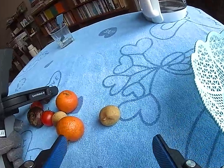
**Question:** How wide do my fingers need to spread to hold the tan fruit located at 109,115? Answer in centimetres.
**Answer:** 2.7 centimetres.

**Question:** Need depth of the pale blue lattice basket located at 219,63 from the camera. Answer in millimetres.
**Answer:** 149 millimetres.

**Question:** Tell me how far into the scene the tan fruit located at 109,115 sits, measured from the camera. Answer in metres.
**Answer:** 0.168 metres.

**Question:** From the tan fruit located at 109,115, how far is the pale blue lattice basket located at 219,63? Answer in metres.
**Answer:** 0.187 metres.

